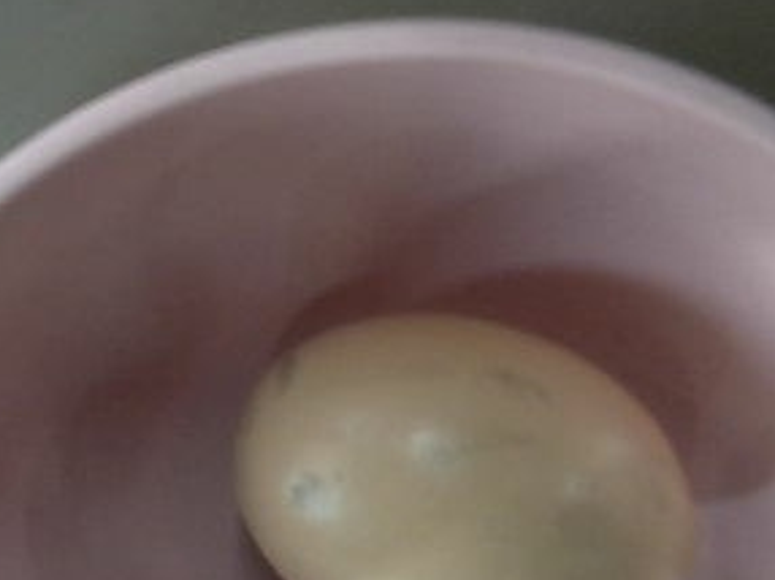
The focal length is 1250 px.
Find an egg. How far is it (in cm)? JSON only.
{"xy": [462, 491], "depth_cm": 14.3}
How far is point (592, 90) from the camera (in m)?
0.117
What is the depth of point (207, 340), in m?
0.166
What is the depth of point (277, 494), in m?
0.151
